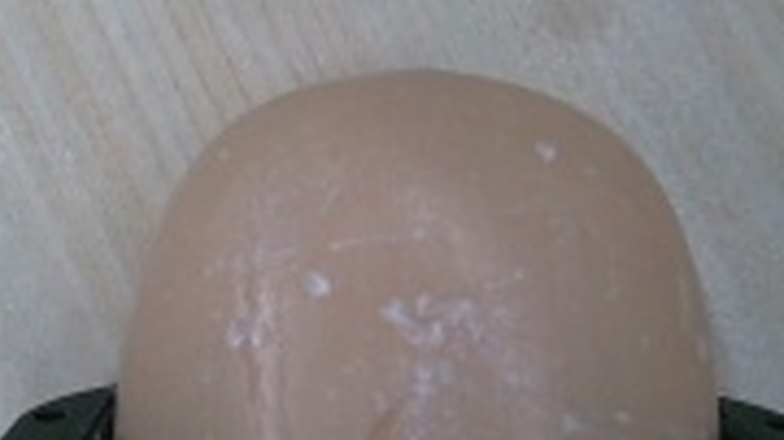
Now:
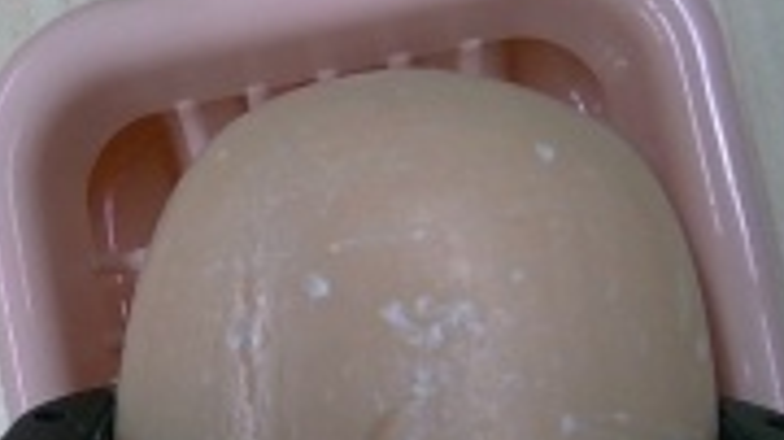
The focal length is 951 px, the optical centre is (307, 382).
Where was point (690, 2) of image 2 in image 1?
out of view
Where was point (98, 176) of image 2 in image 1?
out of view
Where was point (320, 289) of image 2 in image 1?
moved
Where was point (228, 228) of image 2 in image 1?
moved
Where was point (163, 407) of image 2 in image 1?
moved
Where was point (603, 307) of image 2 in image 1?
moved
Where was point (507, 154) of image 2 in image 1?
moved
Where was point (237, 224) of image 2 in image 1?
moved
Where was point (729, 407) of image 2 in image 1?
on the gripper
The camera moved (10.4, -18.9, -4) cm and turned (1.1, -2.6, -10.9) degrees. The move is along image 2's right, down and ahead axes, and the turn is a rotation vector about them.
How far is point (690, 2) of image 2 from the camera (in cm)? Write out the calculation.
Same point in image 1: out of view, so can't triangulate
Depth ≈ 10.3 cm
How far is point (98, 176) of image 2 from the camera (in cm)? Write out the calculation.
Same point in image 1: out of view, so can't triangulate
Depth ≈ 11.2 cm
